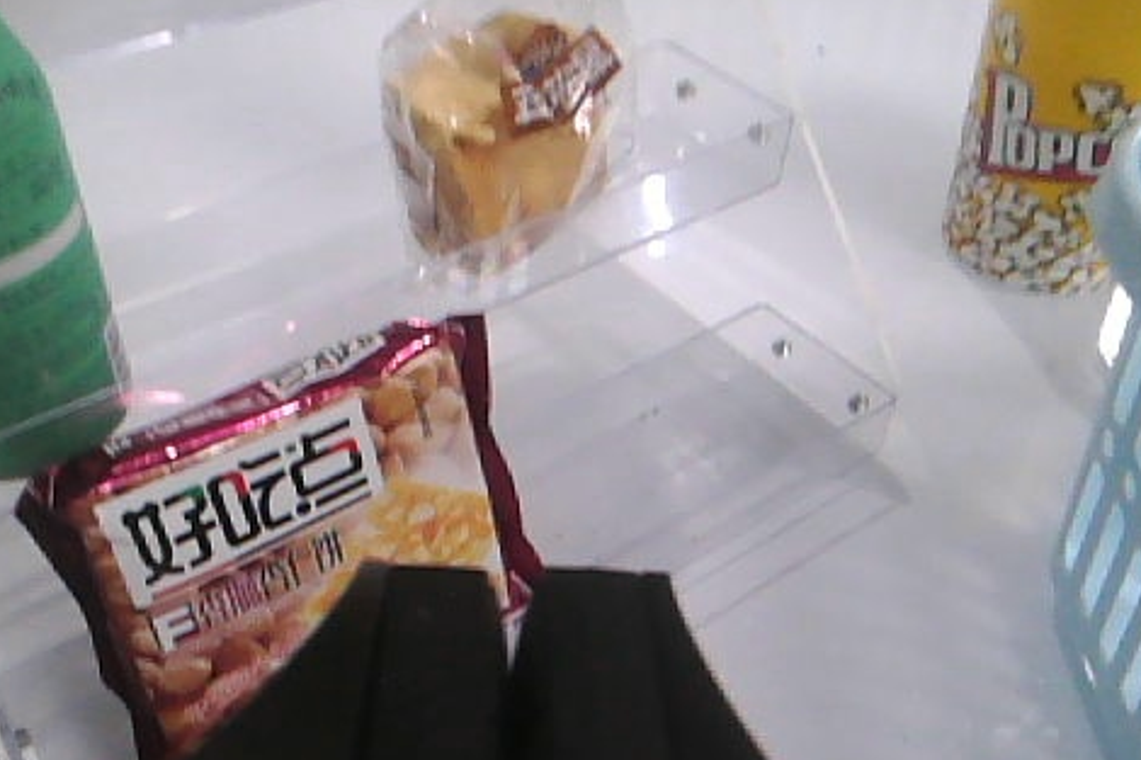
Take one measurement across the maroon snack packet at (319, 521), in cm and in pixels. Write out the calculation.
Actual span ≈ 13.3 cm
Edges: (87, 626), (493, 444)
Apparent span = √((493 − 87)² + (626 − 444)²) = 445 px
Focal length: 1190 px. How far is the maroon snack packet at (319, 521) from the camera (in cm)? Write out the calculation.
Distance = focal length × actual span ÷ apparent span = 1190 × 13.3 ÷ 445 = 35.6 cm
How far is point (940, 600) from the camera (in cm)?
45.1
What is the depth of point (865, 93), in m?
0.732
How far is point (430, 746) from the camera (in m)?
0.087
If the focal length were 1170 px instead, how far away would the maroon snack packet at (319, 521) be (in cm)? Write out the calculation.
Distance = focal length × actual span ÷ apparent span = 1170 × 13.3 ÷ 445 = 35.0 cm
